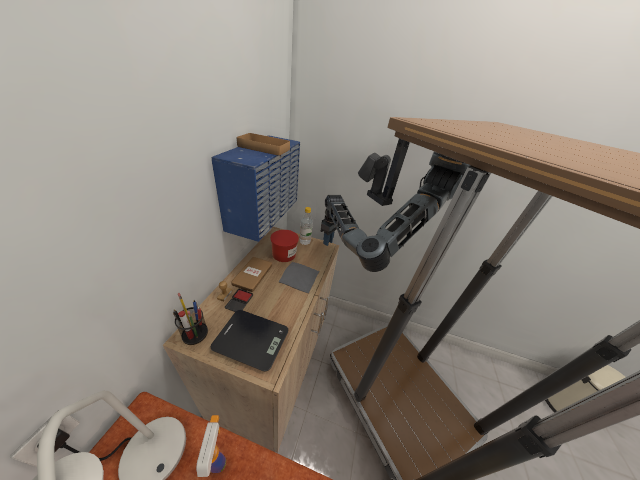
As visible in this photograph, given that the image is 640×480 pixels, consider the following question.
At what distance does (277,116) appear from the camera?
1107mm

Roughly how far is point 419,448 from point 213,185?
1.541 metres

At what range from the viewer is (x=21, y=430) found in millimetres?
460

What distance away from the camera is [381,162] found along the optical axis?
81.4cm

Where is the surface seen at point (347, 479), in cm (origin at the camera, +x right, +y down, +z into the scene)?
(13.5, 117.4, 112.2)

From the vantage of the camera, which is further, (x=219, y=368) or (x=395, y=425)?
(x=395, y=425)

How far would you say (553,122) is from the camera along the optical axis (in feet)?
3.079

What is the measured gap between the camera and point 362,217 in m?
1.433

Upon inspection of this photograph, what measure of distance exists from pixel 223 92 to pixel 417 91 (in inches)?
32.09

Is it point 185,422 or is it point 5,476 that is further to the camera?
point 185,422

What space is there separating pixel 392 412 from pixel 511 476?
2.224 ft

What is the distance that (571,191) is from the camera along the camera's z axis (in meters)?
0.379

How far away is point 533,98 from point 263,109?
109.9cm

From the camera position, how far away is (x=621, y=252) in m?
1.116

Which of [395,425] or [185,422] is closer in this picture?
[185,422]

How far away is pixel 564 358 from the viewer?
155.4 cm

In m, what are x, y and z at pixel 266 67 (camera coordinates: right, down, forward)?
(-0.215, -0.692, 0.919)

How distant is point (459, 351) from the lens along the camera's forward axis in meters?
1.739

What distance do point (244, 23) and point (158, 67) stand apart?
39.6 centimetres

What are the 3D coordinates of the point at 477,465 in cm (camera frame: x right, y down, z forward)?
(45.3, 64.8, 65.8)

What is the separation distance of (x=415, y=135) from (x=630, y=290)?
1.583 metres

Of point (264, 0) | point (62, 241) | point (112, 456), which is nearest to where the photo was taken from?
point (62, 241)

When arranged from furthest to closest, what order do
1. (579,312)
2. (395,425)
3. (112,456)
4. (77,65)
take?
1. (579,312)
2. (395,425)
3. (112,456)
4. (77,65)
